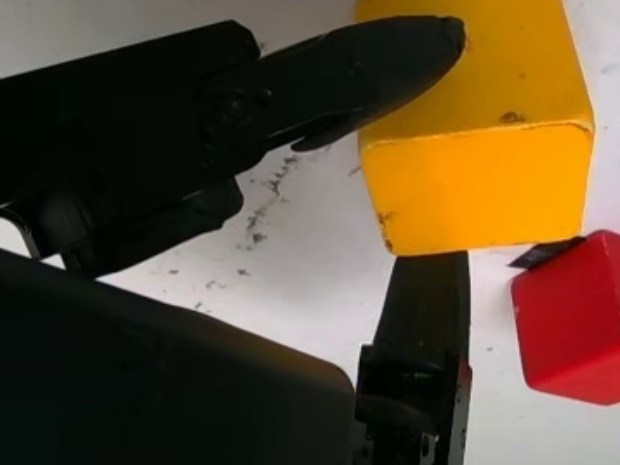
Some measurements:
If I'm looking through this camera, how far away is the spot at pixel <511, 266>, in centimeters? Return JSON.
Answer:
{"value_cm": 28.1}
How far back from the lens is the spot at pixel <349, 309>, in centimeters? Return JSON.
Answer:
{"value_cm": 32.0}
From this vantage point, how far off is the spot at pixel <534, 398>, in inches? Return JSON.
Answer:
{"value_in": 16.7}
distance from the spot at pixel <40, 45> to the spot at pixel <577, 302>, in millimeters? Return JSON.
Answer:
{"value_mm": 201}
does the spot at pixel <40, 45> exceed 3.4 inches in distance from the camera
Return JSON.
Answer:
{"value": true}
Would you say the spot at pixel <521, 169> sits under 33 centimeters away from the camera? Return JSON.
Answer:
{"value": true}
